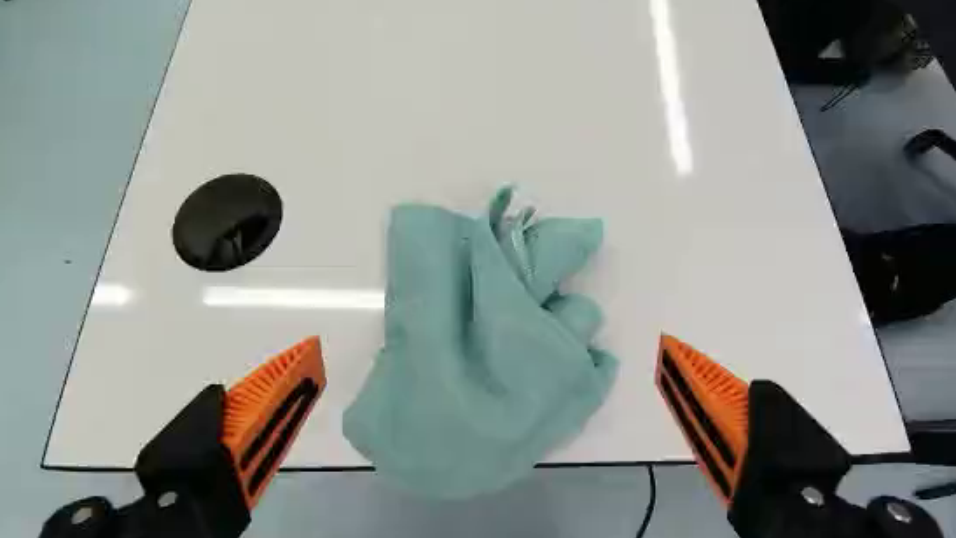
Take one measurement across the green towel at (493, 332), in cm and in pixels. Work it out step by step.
Actual size ≈ 19.1 cm
Endpoints: (455, 498), (522, 210)
Size in the image = √((522 - 455)² + (498 - 210)²) = 296 px
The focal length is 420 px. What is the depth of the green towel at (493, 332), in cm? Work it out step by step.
Distance = focal length · actual size / size in the image = 420 · 19.1 / 296 = 27.1 cm
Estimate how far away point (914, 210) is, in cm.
119.7
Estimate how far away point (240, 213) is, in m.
0.343
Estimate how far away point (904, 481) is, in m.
1.004
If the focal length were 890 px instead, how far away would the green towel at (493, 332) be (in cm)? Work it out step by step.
Distance = focal length · actual size / size in the image = 890 · 19.1 / 296 = 57.4 cm
